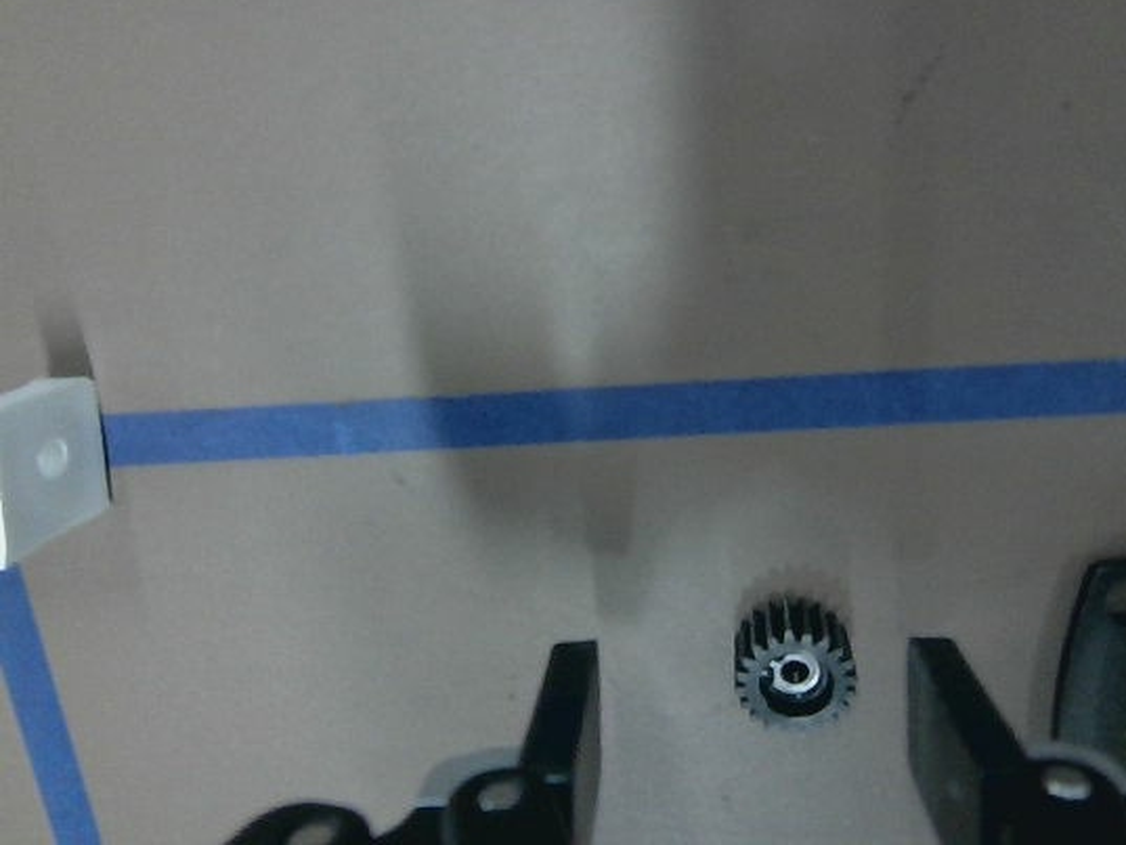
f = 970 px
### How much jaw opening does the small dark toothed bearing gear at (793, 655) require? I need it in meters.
About 0.021 meters, judging by the image.

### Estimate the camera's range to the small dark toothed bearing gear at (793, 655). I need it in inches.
Estimated at 6.8 inches.

